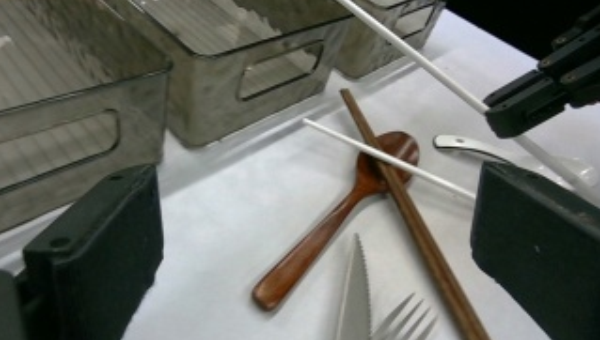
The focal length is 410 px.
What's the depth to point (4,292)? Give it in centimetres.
5.9 cm

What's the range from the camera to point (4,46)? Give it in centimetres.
29.9 cm

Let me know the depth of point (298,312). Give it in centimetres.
22.1 cm

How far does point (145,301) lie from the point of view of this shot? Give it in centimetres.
20.3 cm

